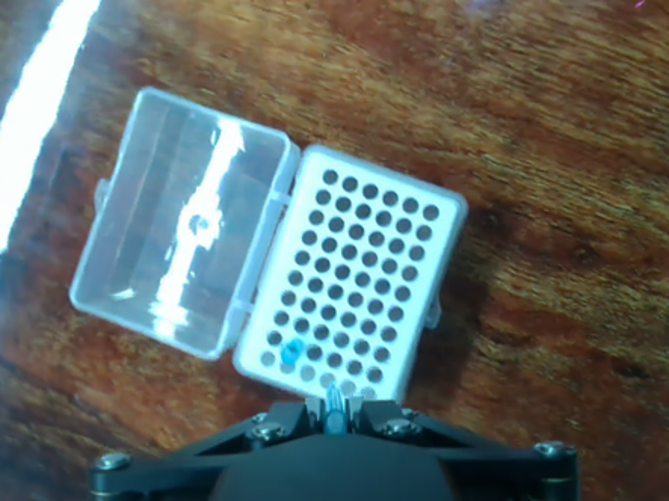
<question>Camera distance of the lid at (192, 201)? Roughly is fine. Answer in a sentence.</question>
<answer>Along the camera's viewing axis, the lid at (192, 201) is 39 cm out.</answer>
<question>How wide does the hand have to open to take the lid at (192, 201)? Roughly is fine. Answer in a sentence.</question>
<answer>From the image, the width of the lid at (192, 201) is estimated at 10 cm.</answer>
